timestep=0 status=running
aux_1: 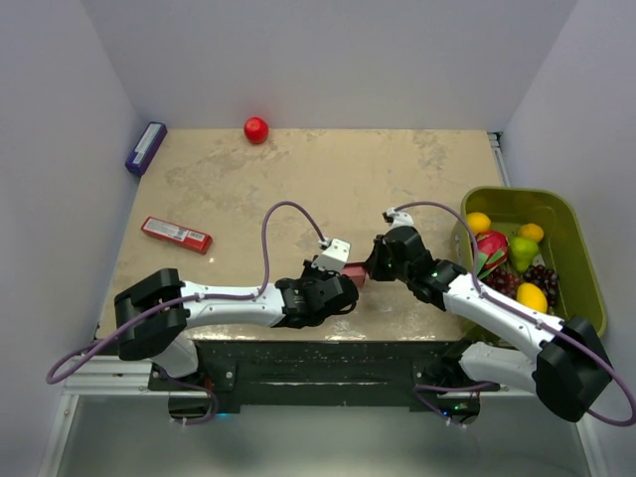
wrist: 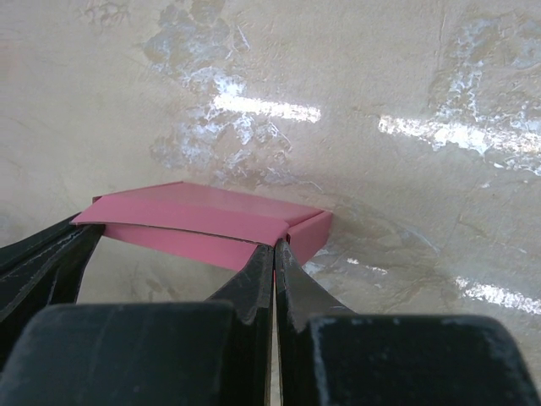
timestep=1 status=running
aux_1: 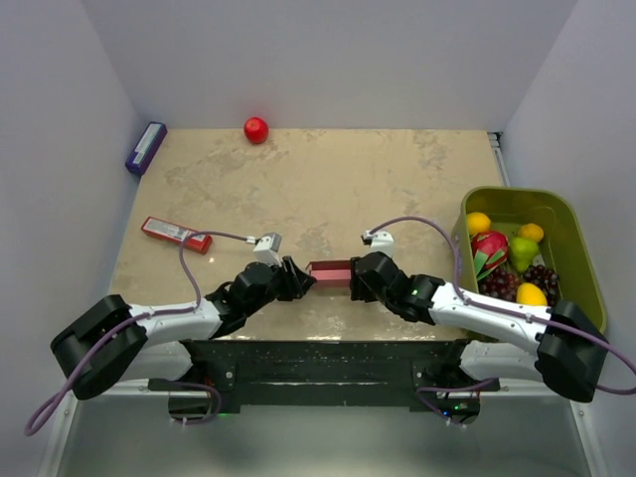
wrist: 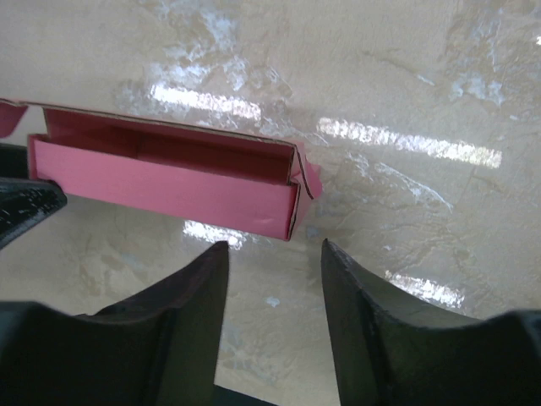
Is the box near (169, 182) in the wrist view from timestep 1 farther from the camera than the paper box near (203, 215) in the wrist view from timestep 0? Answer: No
